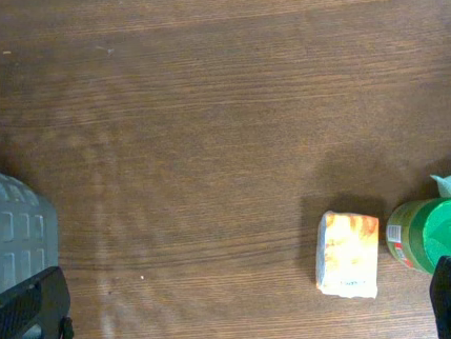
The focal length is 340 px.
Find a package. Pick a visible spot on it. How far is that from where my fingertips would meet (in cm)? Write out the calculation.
Where the fingertips would meet: at (239, 285), depth ≈ 9.5 cm
Package: at (347, 254), depth ≈ 31.7 cm
Forward = object depth − fingertip depth = 31.7 − 9.5 = 22.2 cm
Right of the fingertips ≈ 9.8 cm
Down from the fingertips ≈ 5.0 cm
Straight-line distance = √(forward² + right² + down²) = √(22.2² + 9.8² + 5.0²) = 24.8 cm
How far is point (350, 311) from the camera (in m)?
0.337
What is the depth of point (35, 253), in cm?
32.0
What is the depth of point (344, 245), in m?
0.318
